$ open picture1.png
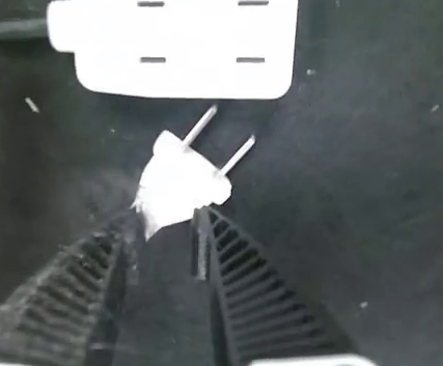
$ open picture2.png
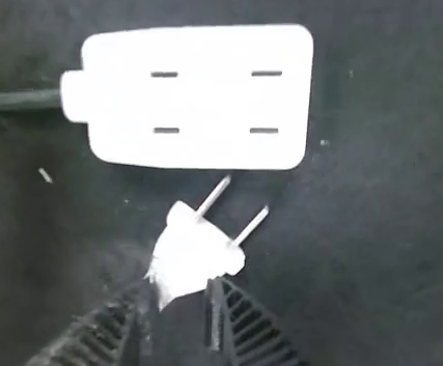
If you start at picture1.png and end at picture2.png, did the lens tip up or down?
Up
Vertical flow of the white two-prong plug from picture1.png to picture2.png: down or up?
Down
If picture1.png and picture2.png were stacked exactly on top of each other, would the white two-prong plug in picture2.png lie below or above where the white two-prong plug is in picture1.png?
Below
